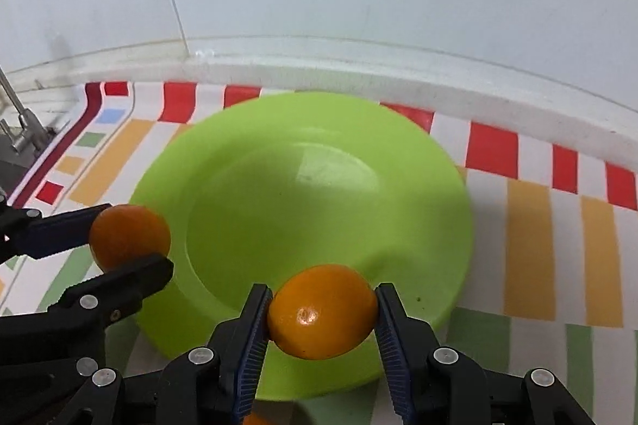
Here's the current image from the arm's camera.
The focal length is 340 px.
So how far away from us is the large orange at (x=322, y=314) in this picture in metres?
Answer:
0.097 m
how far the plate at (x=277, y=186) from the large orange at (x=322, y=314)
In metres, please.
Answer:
0.136 m
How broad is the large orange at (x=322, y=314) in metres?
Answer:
0.036 m
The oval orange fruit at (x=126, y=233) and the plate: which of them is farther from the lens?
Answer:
the plate
